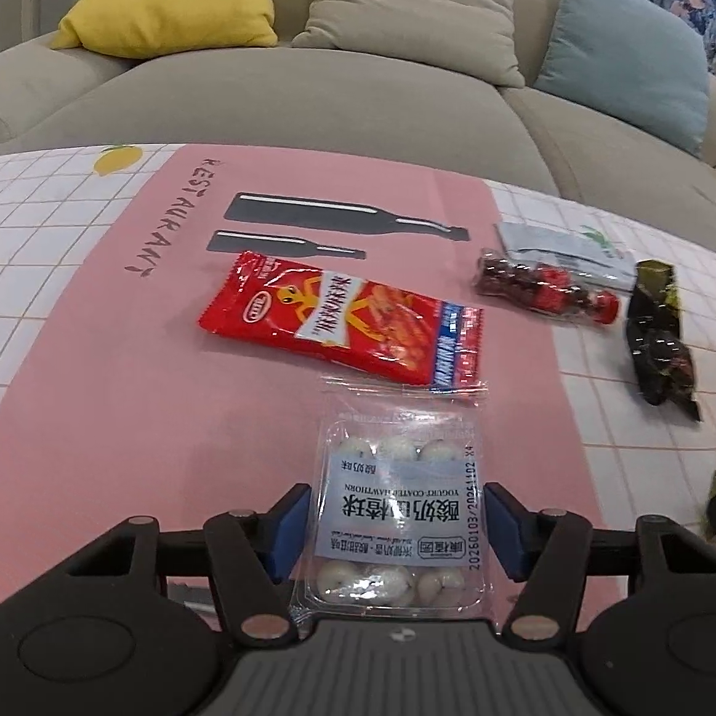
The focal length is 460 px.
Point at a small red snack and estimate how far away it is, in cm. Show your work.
Pixel: (407, 338)
Opposite edges: (221, 289), (478, 355)
Span in the image = √((478 − 221)² + (355 − 289)²) = 265 px
Real span ≈ 13.7 cm
Distance = focal length × real span / span in the image = 460 × 13.7 / 265 = 23.8 cm
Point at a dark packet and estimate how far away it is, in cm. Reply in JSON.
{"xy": [661, 354], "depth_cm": 24.1}
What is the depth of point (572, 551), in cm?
8.2
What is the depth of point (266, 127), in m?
0.397
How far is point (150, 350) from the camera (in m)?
0.198
